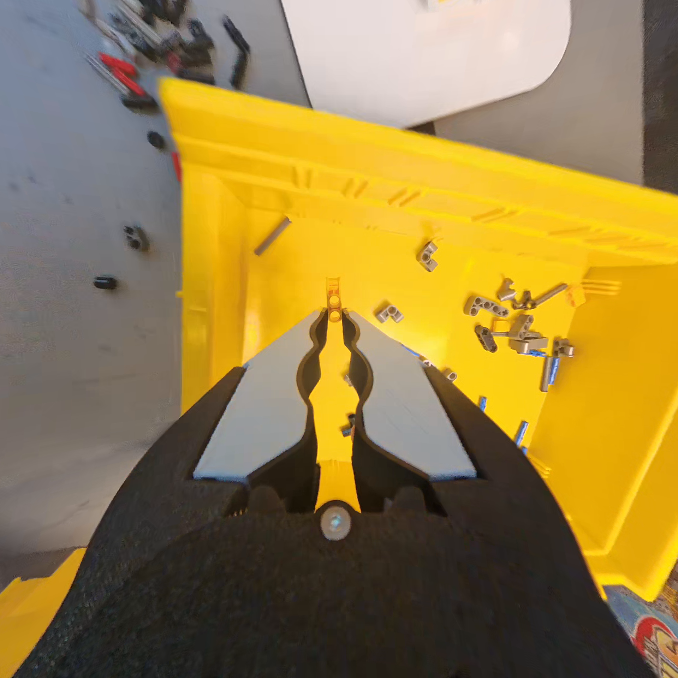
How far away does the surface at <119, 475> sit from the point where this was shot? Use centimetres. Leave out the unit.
21.9
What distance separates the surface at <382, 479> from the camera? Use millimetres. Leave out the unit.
72
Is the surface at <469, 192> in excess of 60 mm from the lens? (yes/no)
Yes
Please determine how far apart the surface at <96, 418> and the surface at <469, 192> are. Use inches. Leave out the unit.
10.7
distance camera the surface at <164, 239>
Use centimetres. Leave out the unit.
18.2
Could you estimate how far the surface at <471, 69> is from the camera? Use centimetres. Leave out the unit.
17.5
